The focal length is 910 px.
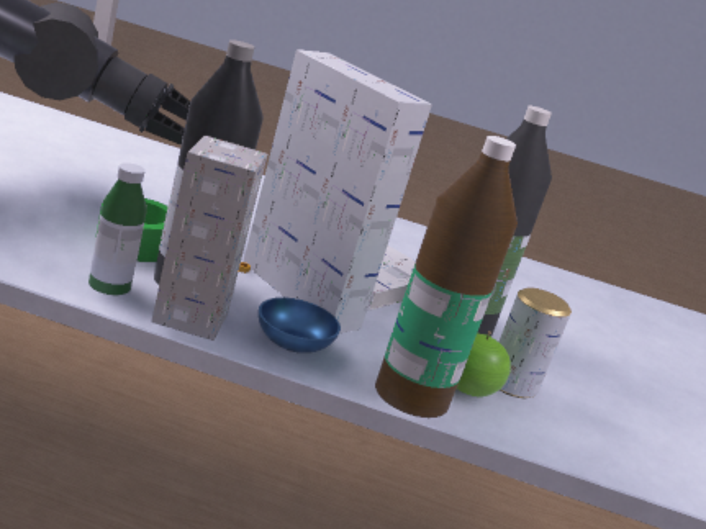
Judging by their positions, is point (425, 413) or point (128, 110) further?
point (128, 110)

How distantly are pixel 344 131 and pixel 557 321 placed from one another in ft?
1.097

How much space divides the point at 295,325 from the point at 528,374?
28.5 cm

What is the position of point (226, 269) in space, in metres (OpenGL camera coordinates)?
(-0.139, -0.005, -0.996)

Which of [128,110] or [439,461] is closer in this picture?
[128,110]

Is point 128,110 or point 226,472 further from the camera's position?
point 226,472

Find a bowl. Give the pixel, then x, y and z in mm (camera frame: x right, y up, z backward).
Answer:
(297, 323), at (-68, -72, -1110)

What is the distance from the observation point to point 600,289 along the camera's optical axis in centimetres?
154.9

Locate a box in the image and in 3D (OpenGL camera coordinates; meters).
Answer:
[208,236], at (-0.158, 0.030, -0.984)

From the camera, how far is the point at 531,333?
3.531ft

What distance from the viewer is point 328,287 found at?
1119 mm

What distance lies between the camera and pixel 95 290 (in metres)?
1.060

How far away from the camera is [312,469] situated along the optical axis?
6.428 ft

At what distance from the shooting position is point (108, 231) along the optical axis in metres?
1.030

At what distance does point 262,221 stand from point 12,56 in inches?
15.55

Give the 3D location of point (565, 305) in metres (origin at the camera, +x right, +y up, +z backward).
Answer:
(0.252, -0.048, -1.093)

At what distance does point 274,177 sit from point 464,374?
35.8 cm

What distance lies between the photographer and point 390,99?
1019mm

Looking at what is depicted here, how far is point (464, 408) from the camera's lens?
3.454 ft

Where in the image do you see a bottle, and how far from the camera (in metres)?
[118, 233], 1.029 metres
